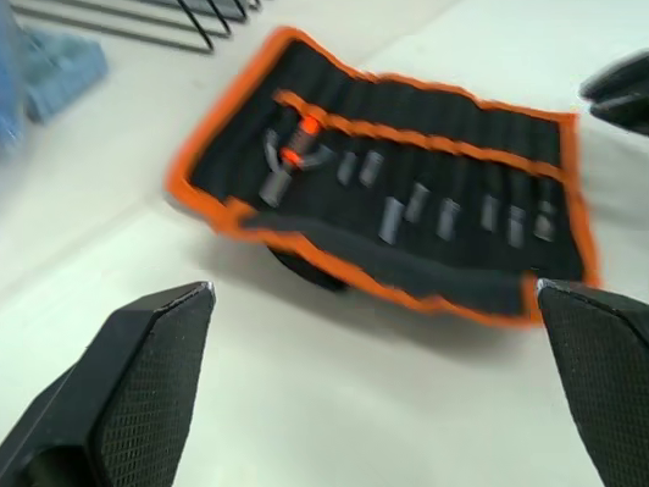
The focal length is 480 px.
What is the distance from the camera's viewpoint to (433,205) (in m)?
0.24

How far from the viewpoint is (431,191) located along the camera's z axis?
25.0 cm

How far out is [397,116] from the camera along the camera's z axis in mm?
296

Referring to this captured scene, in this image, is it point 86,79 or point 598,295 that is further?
point 86,79

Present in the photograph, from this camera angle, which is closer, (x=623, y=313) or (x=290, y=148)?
(x=623, y=313)

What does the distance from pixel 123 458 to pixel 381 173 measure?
0.706 ft

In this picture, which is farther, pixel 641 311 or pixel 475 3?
pixel 475 3

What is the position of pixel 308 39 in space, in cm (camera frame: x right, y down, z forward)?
(-1.1, -13.8, 32.7)

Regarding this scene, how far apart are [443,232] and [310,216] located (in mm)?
64

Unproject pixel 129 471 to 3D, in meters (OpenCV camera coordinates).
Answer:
(-0.026, 0.030, 0.064)

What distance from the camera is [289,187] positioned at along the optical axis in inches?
9.88

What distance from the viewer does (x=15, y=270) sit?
8.94 inches

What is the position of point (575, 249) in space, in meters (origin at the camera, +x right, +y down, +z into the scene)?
(0.119, 0.003, 0.225)

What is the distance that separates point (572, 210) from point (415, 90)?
0.427ft

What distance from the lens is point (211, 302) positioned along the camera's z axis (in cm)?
10.2

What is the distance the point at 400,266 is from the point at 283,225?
0.175 feet

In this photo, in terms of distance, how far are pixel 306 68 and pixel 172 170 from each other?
12.1 centimetres

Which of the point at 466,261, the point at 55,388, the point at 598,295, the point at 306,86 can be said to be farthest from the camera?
the point at 306,86

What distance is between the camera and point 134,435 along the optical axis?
65mm

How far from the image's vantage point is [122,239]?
243 millimetres

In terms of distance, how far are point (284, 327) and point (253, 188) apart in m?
0.08

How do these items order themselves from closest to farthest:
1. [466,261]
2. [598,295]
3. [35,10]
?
[598,295] → [466,261] → [35,10]

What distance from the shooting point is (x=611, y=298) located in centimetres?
8.1
